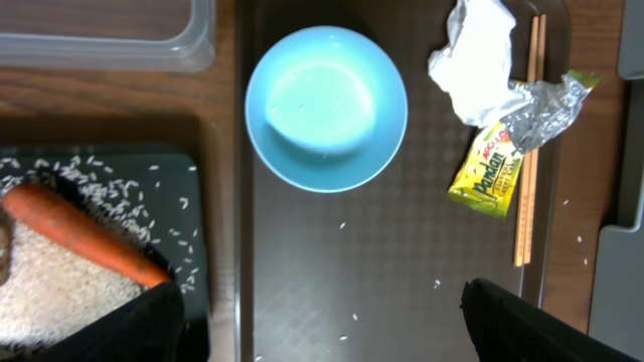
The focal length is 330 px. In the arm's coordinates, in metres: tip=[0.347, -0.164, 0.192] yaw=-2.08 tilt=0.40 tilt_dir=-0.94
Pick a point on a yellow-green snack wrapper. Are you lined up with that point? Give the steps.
Yellow-green snack wrapper: at (481, 189)
Spot straight below the gripper: (284, 197)
Offset right in the image ≈ 0.184 m
Offset up in the image ≈ 0.007 m
Image right, in the arm's axes = (cos(yaw), sin(yaw)) = (cos(-2.08), sin(-2.08)) = (-0.487, -0.873)
Image up, in the arm's axes = (-sin(yaw), cos(yaw)) = (0.873, -0.487)
Move = offset right · image right + offset up · image up = 0.184 · (-0.487, -0.873) + 0.007 · (0.873, -0.487) = (-0.083, -0.164) m
Goal = tip + move = (0.347, -0.164) + (-0.083, -0.164) = (0.264, -0.328) m
Length of the move = √((-0.083)² + (-0.164)²) = 0.184 m
Lined up (within 0.02 m)? 0.184 ≥ 0.02, so no
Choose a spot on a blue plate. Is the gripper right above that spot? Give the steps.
Blue plate: at (327, 96)
Spot straight below the gripper: (284, 197)
Offset right in the image ≈ 0.035 m
Offset up in the image ≈ 0.088 m
Image right, in the arm's axes = (cos(yaw), sin(yaw)) = (cos(-2.08), sin(-2.08)) = (-0.487, -0.873)
Image up, in the arm's axes = (-sin(yaw), cos(yaw)) = (0.873, -0.487)
Move = offset right · image right + offset up · image up = 0.035 · (-0.487, -0.873) + 0.088 · (0.873, -0.487) = (0.060, -0.073) m
Goal = tip + move = (0.347, -0.164) + (0.060, -0.073) = (0.407, -0.237) m
Length of the move = √(0.060² + (-0.073)²) = 0.094 m
Lined up (within 0.02 m)? 0.094 ≥ 0.02, so no
